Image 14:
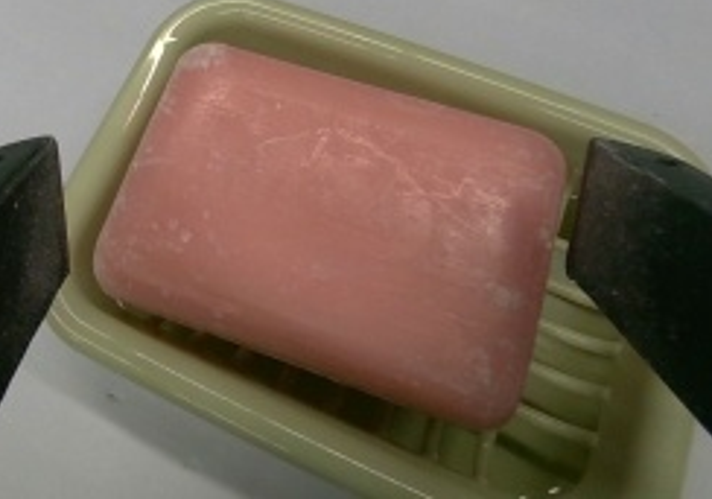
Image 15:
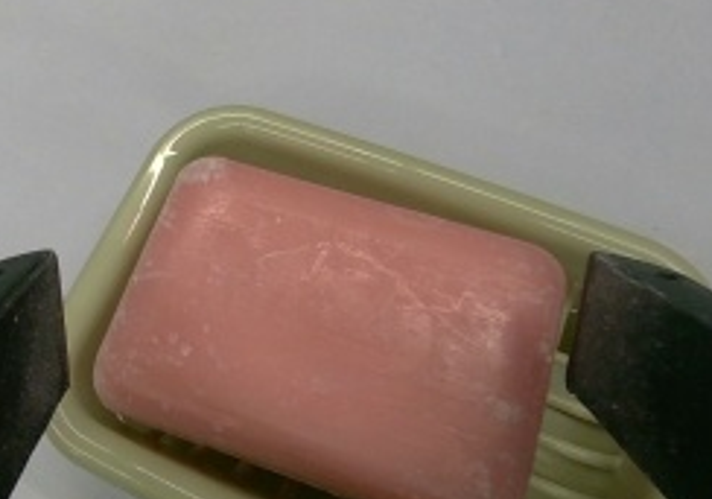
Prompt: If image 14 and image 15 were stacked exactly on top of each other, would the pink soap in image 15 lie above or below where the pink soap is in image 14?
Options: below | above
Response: below

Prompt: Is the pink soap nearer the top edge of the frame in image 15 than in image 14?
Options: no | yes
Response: no

